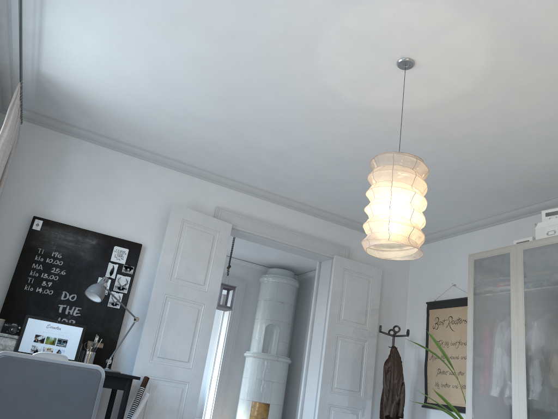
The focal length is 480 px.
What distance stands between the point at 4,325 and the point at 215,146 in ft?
7.32

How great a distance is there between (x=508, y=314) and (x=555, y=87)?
440 centimetres

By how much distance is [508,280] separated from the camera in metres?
6.54

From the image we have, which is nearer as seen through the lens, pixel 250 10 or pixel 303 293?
pixel 250 10

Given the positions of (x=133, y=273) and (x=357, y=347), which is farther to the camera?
(x=357, y=347)

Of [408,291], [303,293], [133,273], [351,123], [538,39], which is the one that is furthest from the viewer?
[303,293]

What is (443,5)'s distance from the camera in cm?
254

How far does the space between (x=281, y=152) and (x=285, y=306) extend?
405 cm

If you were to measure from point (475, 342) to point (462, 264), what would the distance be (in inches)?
80.4

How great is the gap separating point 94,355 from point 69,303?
20.9 inches

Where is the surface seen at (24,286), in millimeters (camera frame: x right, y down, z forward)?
(-2107, 561, 4004)

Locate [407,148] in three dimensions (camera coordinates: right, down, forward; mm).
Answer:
(1057, -571, 3963)

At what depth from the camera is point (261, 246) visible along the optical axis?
729 centimetres

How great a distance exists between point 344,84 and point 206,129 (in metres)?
1.39

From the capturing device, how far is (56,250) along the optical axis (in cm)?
418

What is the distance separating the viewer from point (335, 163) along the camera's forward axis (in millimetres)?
4399

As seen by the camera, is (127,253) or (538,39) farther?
(127,253)

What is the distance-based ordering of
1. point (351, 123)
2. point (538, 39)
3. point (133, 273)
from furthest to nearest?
point (133, 273) → point (351, 123) → point (538, 39)

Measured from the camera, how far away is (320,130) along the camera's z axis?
389 cm

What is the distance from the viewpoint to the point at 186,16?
290 cm

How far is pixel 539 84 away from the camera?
3.00 m

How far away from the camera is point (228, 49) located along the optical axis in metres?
3.13

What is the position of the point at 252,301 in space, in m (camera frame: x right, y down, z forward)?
(-0.45, 1.42, 8.24)
